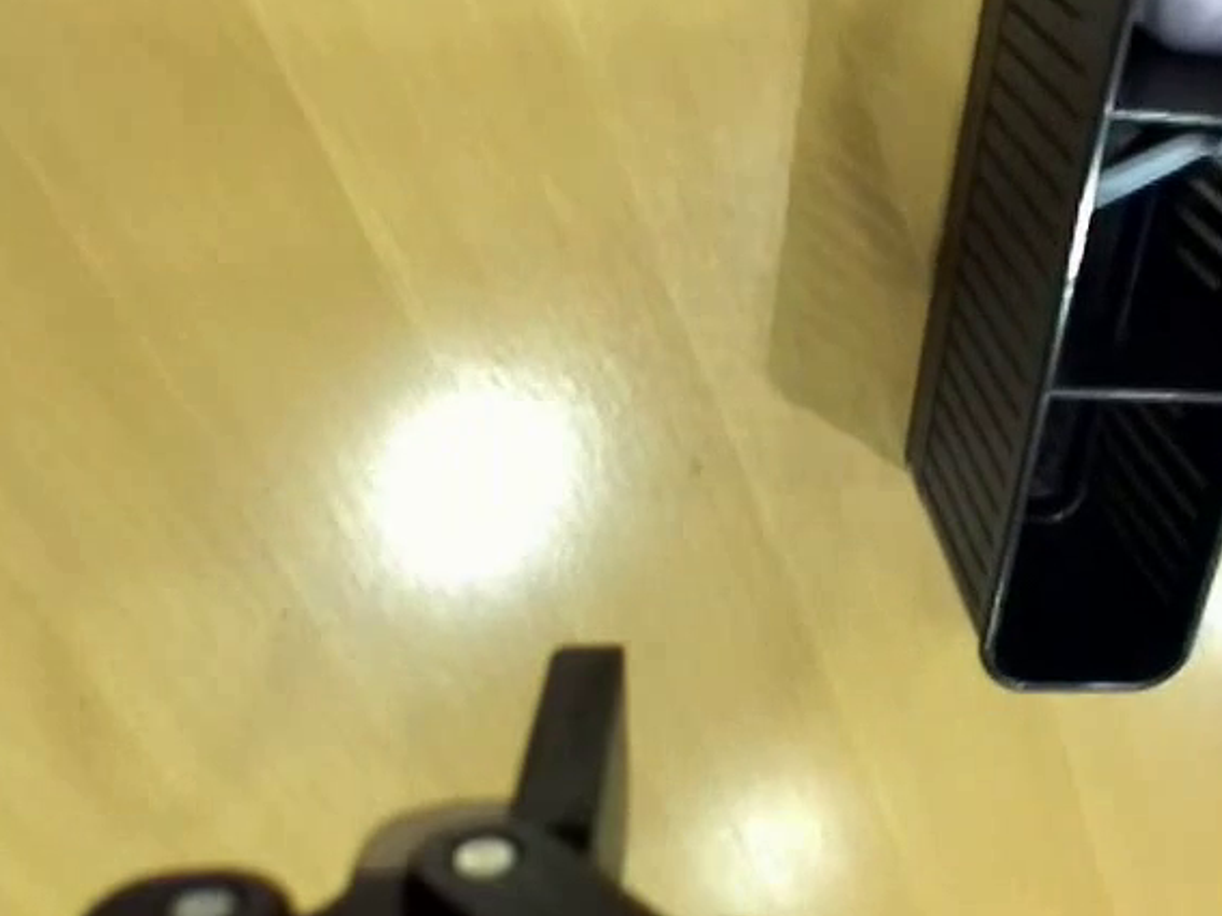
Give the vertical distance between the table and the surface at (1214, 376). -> 10.3cm
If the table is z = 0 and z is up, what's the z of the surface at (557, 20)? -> 0.0cm
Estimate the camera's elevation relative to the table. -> 44.2cm
